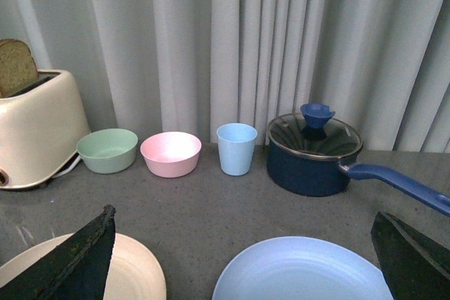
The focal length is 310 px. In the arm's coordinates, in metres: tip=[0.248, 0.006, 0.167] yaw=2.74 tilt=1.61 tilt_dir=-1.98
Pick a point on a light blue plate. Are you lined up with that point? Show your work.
Light blue plate: at (304, 291)
Going straight down, the gripper lands: below the image
Gap right in the image ≈ 0.094 m
Gap up in the image ≈ 0.178 m
Image right, in the arm's axes = (cos(yaw), sin(yaw)) = (cos(2.74), sin(2.74)) = (-0.920, 0.391)
Image up, in the arm's axes = (-sin(yaw), cos(yaw)) = (-0.391, -0.920)
Move = gap right × image right + gap up × image up = 0.094 × (-0.920, 0.391) + 0.178 × (-0.391, -0.920) = (-0.156, -0.127) m
New position = tip + move = (0.248, 0.006) + (-0.156, -0.127) = (0.092, -0.121) m
Distance to move = √((-0.156)² + (-0.127)²) = 0.201 m
Lined up (within 0.02 m)? 0.201 ≥ 0.02, so no
